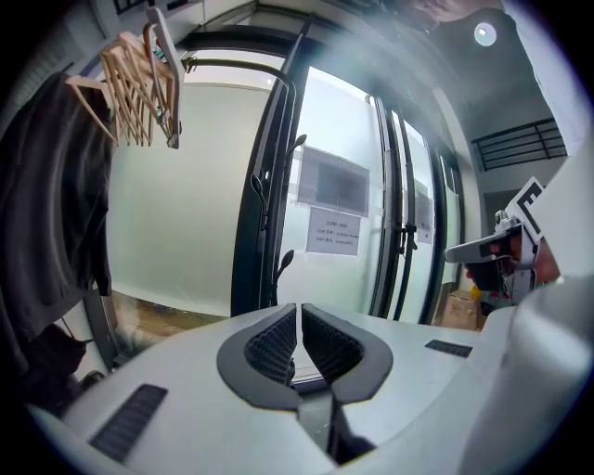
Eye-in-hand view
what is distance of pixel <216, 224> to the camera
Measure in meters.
0.516
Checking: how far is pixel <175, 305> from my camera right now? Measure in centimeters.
47.2
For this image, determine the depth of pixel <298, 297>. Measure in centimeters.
62.2
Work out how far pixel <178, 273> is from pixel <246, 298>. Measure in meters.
0.319
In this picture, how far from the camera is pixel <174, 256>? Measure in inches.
18.4
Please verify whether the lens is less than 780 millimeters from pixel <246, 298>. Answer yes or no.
Yes.
